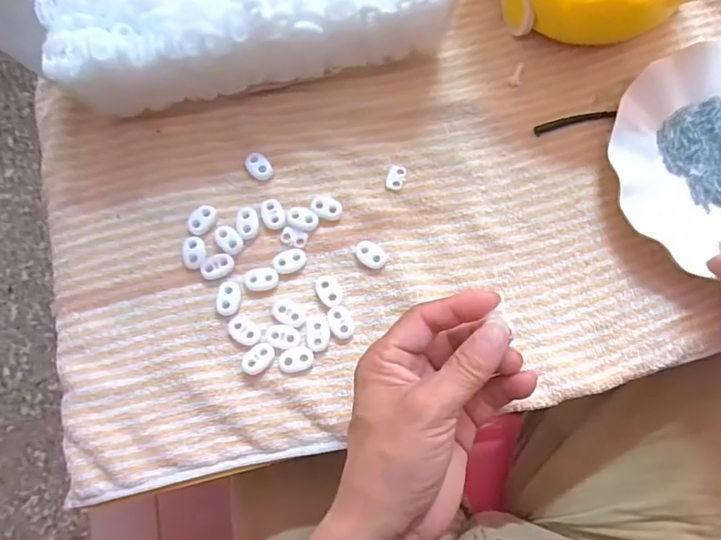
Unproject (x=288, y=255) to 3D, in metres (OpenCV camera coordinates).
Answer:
(-0.048, -0.009, 0.353)

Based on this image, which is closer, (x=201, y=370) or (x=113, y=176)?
(x=201, y=370)

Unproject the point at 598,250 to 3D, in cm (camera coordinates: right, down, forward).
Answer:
(16.9, -1.3, 34.7)

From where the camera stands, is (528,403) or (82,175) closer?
(528,403)

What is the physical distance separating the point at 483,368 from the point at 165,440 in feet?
0.684

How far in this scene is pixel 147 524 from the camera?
77.9 centimetres

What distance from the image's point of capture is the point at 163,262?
36.7cm

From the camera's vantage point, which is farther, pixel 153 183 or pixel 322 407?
pixel 153 183

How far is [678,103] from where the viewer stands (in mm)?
363

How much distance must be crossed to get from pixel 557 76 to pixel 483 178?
0.104 metres

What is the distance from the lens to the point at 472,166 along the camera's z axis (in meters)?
0.368

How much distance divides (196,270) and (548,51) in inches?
12.23

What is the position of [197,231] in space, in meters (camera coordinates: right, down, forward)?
(-0.111, -0.027, 0.362)

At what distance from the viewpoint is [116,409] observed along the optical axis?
339 millimetres

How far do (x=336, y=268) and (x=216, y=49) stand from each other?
0.158 m

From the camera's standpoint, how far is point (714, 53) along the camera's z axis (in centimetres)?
36.3

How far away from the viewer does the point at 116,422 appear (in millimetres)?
335

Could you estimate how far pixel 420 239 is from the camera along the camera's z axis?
356 millimetres

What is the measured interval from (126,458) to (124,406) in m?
0.033

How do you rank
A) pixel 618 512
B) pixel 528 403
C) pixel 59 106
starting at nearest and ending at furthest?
pixel 528 403
pixel 618 512
pixel 59 106

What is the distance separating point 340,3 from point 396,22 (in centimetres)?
3.8

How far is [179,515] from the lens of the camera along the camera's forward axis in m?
0.789

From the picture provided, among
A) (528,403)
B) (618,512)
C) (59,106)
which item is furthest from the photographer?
(59,106)
